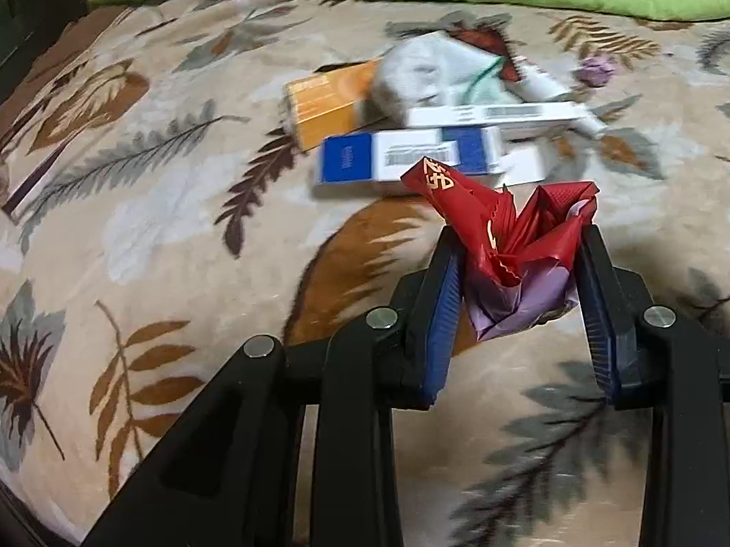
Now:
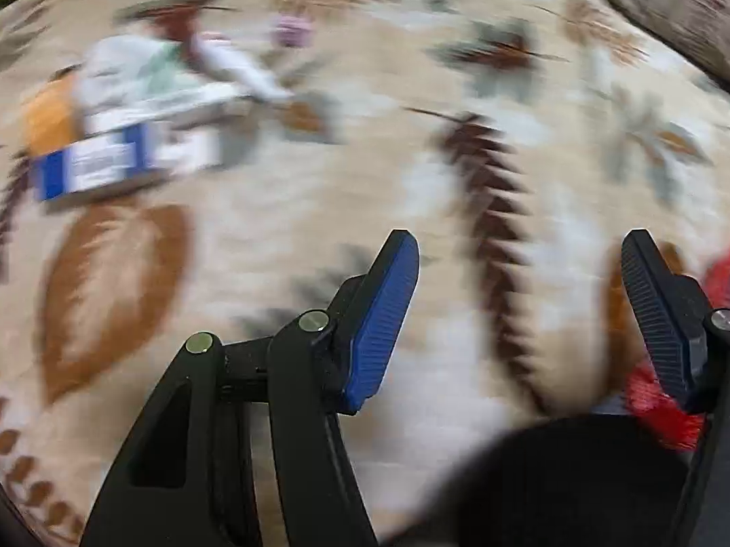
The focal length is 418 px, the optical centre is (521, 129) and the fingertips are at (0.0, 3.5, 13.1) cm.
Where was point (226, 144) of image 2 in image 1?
[548, 164]
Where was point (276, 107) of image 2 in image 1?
[590, 138]
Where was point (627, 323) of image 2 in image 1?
out of view
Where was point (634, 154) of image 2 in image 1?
out of view
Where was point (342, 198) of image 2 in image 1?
[682, 228]
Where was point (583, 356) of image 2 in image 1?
out of view
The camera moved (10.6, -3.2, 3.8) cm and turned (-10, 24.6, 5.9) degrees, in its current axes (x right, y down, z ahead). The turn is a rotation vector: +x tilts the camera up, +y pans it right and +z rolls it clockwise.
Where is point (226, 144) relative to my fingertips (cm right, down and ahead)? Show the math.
Same point in image 1: (548, 164)
Lens distortion: too large to triangulate
Depth ~ 24.4 cm
Right of the camera ~ -21.1 cm
Down from the camera ~ 1.1 cm
From the fingertips = (right, down, depth) - fingertips = (-21.1, 1.1, 24.4) - (0.0, 3.5, 13.1) = (-21.1, -2.4, 11.3) cm
Is that point where the fingertips would close? no
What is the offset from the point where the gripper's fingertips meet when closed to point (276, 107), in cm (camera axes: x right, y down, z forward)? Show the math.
Same point in image 1: (590, 138)
Lens distortion: too large to triangulate
Depth ~ 28.6 cm
Right of the camera ~ -19.2 cm
Down from the camera ~ -1.7 cm
From the fingertips = (right, down, depth) - fingertips = (-19.2, -1.7, 28.6) - (0.0, 3.5, 13.1) = (-19.2, -5.2, 15.5) cm
Is that point where the fingertips would close? no
